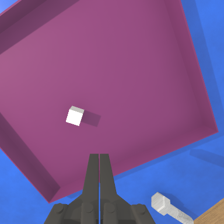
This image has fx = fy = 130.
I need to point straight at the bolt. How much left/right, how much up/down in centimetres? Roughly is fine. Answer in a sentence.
In the wrist camera view, aligning the jaws with the bolt takes a move of 13 centimetres right and 17 centimetres down.

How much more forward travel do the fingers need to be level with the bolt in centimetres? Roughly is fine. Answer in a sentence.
The forward distance from the fingertips along the approach axis to the bolt is 8 centimetres.

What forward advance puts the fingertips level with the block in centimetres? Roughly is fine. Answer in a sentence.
Along the tool axis, the block sits beyond the tool tip by 9 centimetres.

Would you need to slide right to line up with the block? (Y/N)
N

